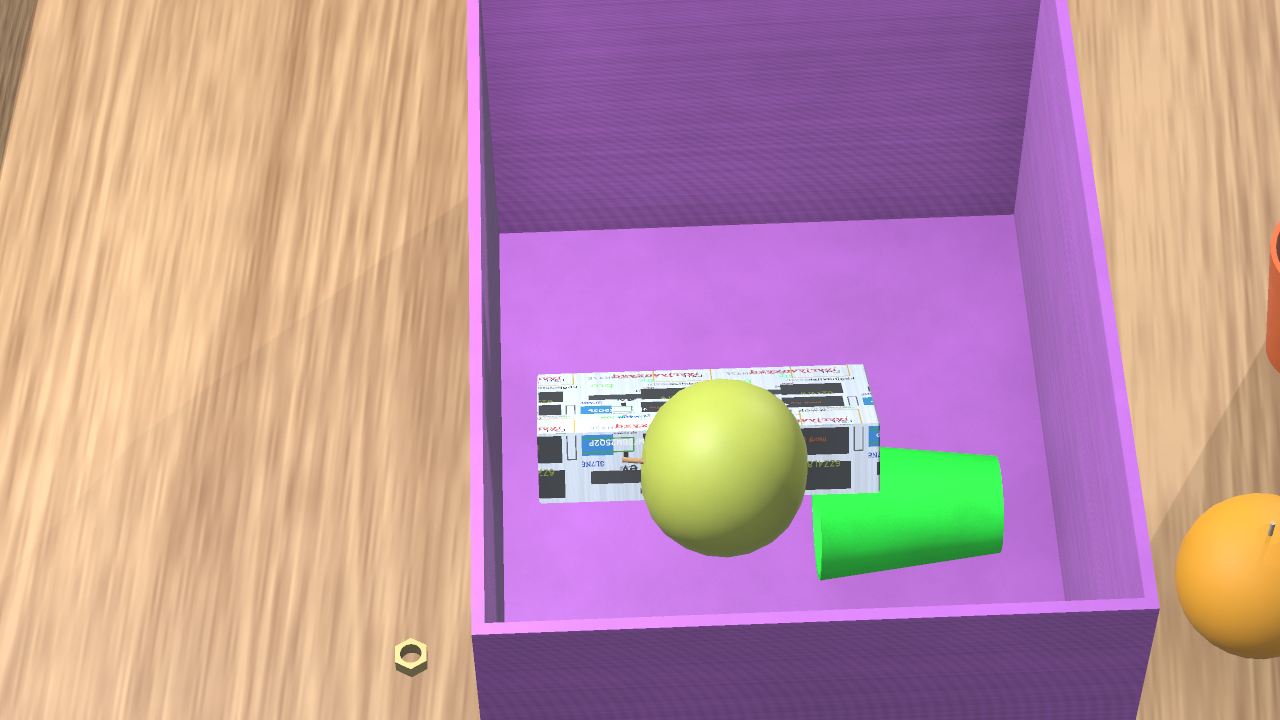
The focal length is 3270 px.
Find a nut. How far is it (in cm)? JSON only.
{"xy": [407, 649], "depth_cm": 166.9}
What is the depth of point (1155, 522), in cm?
171.3
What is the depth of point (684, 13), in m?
1.687
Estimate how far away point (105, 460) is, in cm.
174.5
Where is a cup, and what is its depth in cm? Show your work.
Location: (912, 514)
Edges: (813, 519), (1002, 490)
Size in pixels = sqrt((1002 - 813)^2 + (519 - 490)^2) = 191 px
Actual size ≈ 9.8 cm
Depth = focal length * actual size / size in pixels = 3270 * 9.8 / 191 = 167.8 cm
